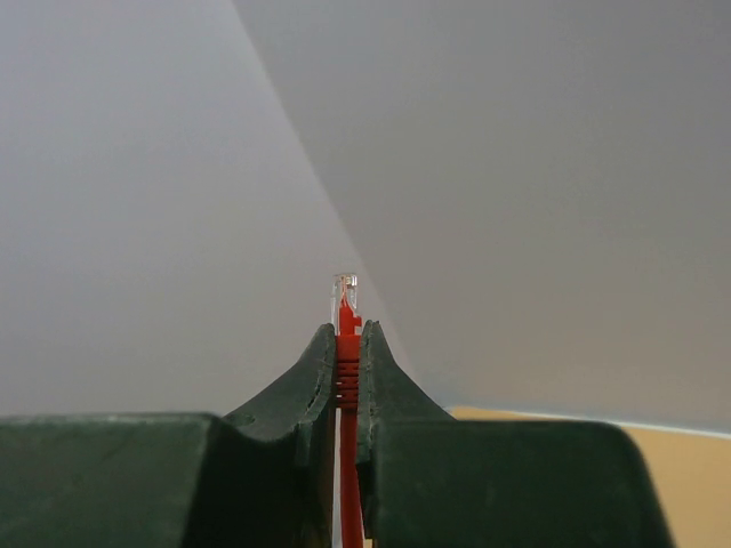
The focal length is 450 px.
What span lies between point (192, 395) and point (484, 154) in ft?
1.443

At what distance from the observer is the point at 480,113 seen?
0.487 m

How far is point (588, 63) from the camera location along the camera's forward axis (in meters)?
0.402

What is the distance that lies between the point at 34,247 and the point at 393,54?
0.428 meters

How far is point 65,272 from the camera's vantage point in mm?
459

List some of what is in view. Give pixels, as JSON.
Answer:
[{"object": "red plug", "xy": [345, 291]}]

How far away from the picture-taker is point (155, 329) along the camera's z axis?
20.15 inches

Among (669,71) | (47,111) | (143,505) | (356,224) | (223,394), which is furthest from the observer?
(356,224)

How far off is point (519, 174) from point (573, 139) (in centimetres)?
6.8

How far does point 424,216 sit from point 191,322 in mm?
326

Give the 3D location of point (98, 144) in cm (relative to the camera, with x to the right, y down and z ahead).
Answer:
(-29.4, -14.5, 48.8)

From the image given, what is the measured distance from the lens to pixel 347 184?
66.6 centimetres

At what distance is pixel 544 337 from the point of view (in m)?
0.589

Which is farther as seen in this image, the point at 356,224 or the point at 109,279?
the point at 356,224

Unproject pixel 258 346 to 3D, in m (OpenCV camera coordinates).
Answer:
(-0.143, 0.091, 0.592)

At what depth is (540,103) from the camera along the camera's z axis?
17.50 inches

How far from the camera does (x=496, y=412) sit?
2.339 feet

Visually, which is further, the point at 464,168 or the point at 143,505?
the point at 464,168
